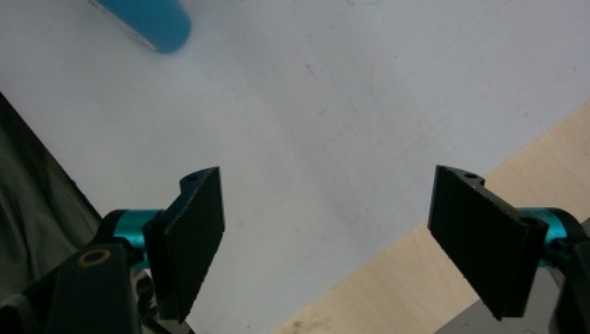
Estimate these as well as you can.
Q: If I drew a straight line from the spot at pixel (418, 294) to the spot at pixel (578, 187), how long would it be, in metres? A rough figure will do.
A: about 0.20 m
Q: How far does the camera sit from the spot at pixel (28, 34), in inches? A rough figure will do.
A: about 11 in
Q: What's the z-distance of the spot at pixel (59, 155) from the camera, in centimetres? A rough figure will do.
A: about 28 cm
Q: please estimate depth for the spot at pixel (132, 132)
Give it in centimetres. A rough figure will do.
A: about 28 cm
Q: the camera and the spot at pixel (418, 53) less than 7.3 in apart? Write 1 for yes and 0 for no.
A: 0
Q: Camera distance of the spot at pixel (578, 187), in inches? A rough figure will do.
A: about 12 in
